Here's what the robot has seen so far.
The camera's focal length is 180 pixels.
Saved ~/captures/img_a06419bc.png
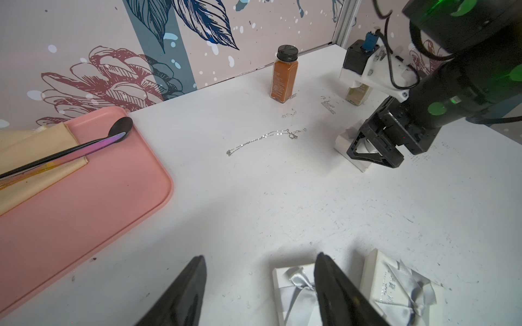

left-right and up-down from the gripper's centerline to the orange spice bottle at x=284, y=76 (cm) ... right 5.1, up 5.9
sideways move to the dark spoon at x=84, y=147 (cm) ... left 30.8
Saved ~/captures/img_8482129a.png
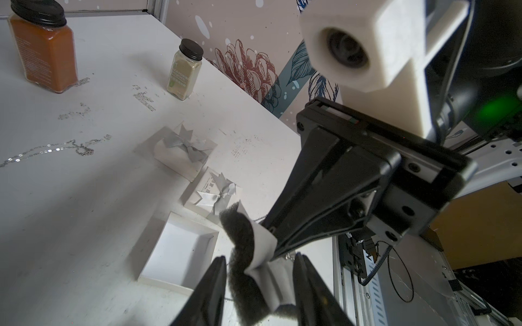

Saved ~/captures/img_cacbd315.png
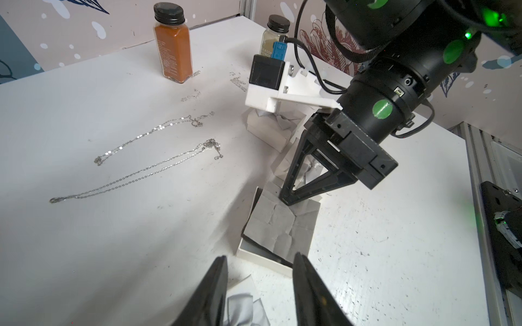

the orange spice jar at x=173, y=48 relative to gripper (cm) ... left 14.1, up 10.5, forward 28.2
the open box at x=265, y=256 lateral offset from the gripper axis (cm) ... right 0.6
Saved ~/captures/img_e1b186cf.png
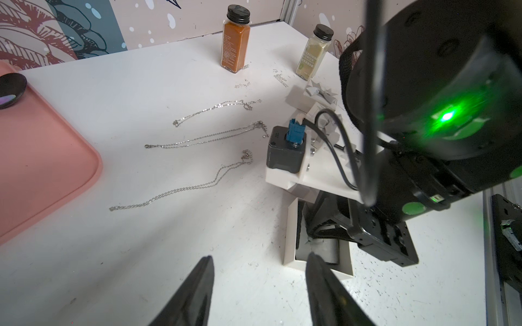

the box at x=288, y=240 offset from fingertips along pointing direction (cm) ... 9.9
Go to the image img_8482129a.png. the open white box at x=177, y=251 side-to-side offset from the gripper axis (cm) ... left 11.0
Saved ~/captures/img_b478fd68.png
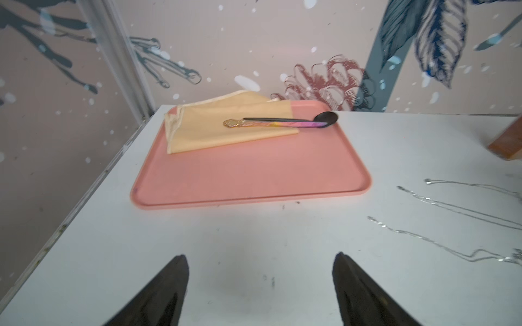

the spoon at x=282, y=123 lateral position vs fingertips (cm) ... right 5.0
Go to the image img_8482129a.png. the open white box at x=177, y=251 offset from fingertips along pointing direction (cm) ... 10.4
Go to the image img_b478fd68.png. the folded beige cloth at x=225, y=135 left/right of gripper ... left
